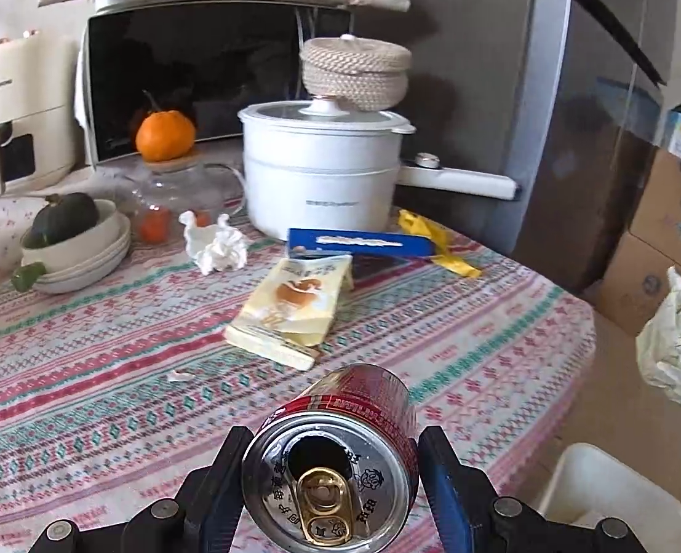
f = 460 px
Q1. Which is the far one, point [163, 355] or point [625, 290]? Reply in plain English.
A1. As for point [163, 355] and point [625, 290], the farther away is point [625, 290].

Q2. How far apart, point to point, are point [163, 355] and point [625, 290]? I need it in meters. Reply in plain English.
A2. The segment joining point [163, 355] and point [625, 290] has a length of 1.286 meters.

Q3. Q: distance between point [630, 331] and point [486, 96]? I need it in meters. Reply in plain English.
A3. The distance separating point [630, 331] and point [486, 96] is roughly 0.953 meters.

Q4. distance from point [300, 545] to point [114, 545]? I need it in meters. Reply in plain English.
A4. The actual distance between point [300, 545] and point [114, 545] is close to 0.049 meters.

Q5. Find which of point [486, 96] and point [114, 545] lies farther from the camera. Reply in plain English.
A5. Between point [486, 96] and point [114, 545], the object deeper in the scene is point [486, 96].

